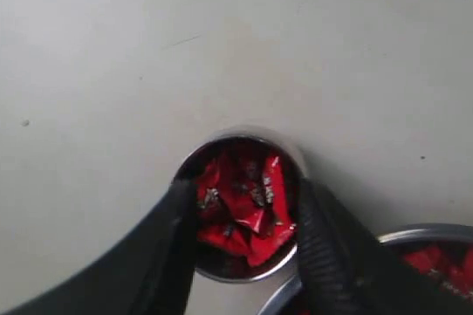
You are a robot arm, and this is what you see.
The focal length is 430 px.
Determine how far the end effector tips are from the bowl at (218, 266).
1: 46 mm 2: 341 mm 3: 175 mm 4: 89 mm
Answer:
4
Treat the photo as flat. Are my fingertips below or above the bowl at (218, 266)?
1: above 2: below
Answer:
1
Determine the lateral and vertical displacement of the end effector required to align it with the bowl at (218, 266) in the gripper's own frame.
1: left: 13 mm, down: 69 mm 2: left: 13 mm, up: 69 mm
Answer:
1
